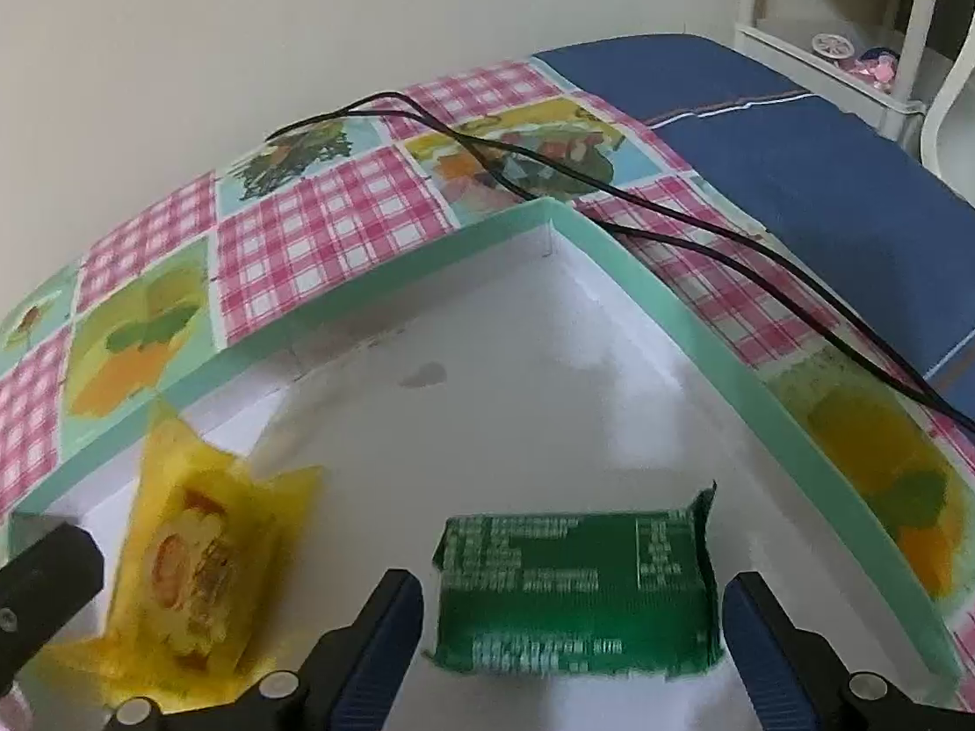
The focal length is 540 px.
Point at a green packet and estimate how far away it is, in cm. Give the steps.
Position in the image: (540, 593)
Endpoints: (441, 592), (714, 580)
Size in pixels = √((714 - 441)² + (592 - 580)²) = 273 px
Actual size ≈ 7.0 cm
Distance = focal length × actual size / size in pixels = 540 × 7.0 / 273 = 13.8 cm
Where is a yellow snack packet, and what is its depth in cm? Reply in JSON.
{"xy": [208, 542], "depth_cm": 12.4}
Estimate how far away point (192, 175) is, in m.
0.301
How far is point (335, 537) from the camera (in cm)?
16.8
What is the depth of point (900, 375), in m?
0.196
